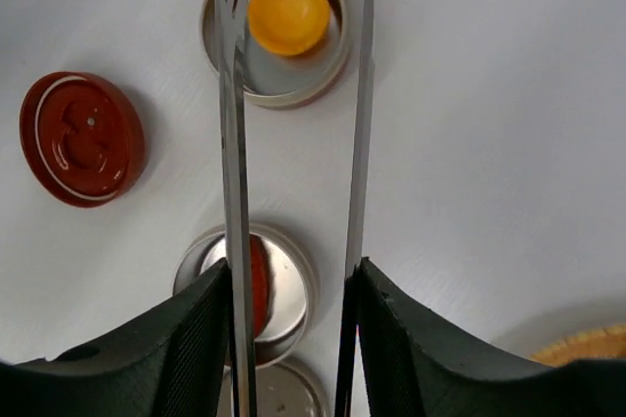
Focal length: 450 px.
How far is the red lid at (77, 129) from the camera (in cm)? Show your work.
Physical span: about 11.5 cm
Endpoints: (50, 75), (112, 198)
Span in pixels = sqrt((112 - 50)^2 + (198 - 75)^2) = 138 px
Depth = focal length * physical span / span in pixels = 450 * 11.5 / 138 = 37.5 cm
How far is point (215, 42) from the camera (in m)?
0.362
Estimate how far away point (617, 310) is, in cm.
35.0
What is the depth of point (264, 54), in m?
0.371
